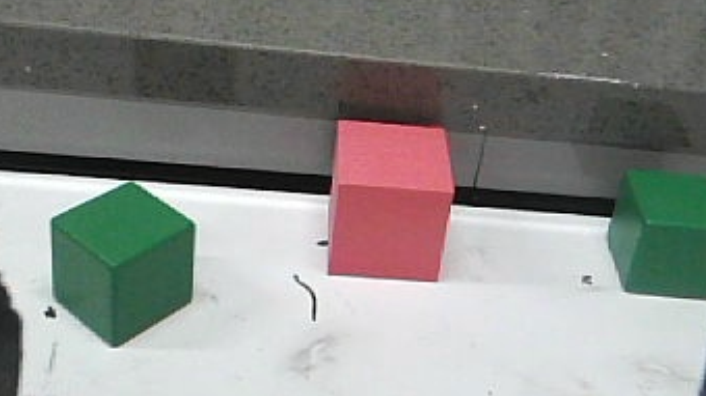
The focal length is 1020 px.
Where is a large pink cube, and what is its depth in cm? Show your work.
Pixel: (391, 200)
Opposite edges: (387, 276), (396, 124)
Apparent span = √((396 − 387)² + (276 − 124)²) = 152 px
Real span ≈ 8.1 cm
Distance from the camera = focal length × real span / apparent span = 1020 × 8.1 / 152 = 54.4 cm
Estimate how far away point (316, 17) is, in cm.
58.8
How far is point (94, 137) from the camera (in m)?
0.581
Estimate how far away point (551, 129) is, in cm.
58.1
